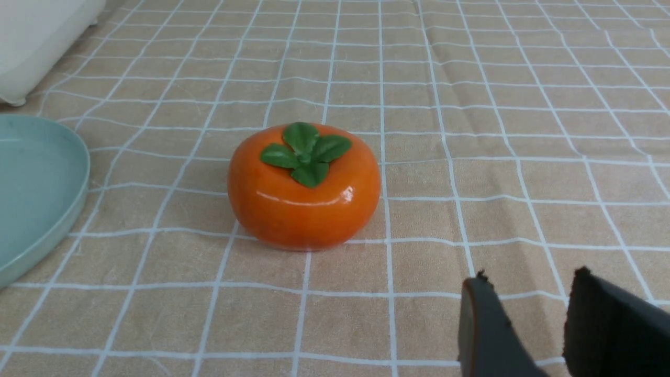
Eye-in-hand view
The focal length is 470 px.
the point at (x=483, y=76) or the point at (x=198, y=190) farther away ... point at (x=483, y=76)
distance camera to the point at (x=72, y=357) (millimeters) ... 241
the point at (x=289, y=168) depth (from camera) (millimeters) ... 262
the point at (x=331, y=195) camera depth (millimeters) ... 256
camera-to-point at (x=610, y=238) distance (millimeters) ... 297
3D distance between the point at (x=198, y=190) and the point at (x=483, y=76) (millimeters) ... 285
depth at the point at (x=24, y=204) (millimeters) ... 317
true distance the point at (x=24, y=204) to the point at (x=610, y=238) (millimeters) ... 379
